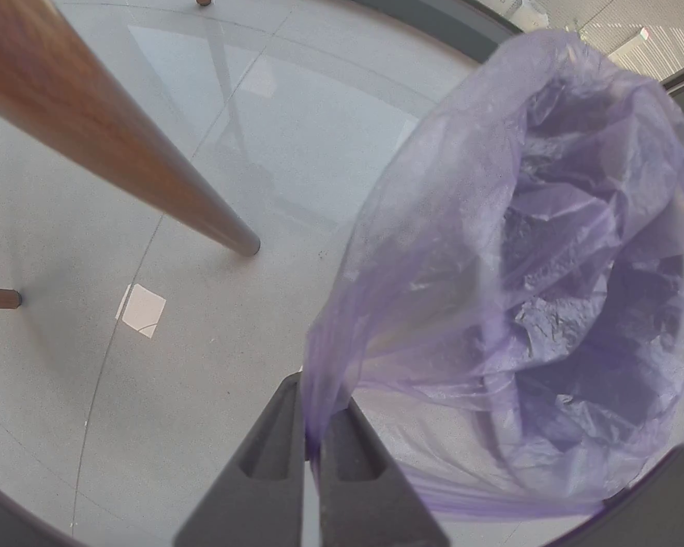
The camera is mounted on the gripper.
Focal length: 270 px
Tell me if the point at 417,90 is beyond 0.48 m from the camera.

no

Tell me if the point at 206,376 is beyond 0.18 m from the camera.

yes

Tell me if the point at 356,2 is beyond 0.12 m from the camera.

yes

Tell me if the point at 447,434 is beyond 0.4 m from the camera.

no

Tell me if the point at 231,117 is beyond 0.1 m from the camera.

yes

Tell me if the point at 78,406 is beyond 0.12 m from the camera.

yes

